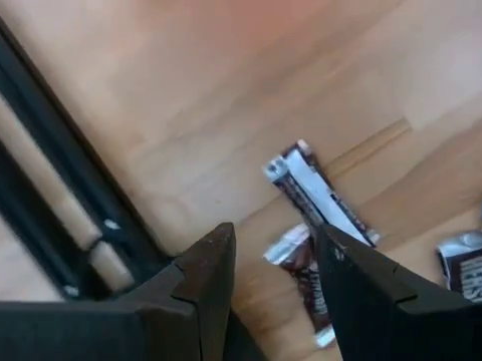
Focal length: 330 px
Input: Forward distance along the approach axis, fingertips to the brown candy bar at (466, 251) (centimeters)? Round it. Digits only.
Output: 6
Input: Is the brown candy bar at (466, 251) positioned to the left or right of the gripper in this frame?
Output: right
